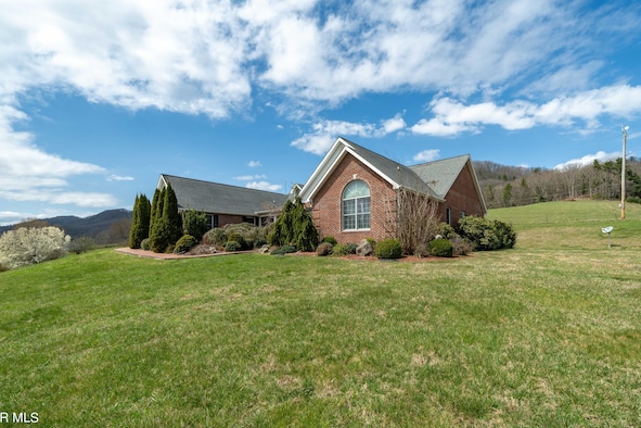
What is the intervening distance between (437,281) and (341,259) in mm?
6085

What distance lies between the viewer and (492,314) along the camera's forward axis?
551 cm

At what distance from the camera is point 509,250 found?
16.7 m

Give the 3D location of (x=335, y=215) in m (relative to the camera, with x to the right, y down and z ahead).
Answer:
(0.95, 0.10, 18.38)

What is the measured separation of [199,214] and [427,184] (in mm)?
16807

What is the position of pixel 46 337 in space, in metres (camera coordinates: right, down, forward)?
(-4.99, 2.24, 5.67)

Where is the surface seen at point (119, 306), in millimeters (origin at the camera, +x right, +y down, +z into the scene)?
(-4767, 2206, 7343)

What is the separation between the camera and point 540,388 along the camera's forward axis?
131 inches

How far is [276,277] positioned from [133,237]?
19657mm

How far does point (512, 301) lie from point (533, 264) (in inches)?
230

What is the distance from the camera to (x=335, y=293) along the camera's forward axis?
7415mm

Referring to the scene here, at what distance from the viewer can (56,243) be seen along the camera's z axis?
3096 centimetres

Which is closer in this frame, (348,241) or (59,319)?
(59,319)

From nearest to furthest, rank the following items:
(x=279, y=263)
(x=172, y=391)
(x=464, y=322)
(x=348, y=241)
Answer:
(x=172, y=391) < (x=464, y=322) < (x=279, y=263) < (x=348, y=241)

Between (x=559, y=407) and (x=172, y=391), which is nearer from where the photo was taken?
(x=559, y=407)

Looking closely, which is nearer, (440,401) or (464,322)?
(440,401)

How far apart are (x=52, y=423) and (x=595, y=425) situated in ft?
17.3

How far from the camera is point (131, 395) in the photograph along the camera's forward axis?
3529mm

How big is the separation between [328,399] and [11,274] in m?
20.3

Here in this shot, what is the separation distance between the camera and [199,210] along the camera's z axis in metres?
25.3

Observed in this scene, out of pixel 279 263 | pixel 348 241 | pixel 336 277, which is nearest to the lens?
pixel 336 277

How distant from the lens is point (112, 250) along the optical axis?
23.9 meters

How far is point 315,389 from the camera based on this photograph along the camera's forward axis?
3502mm
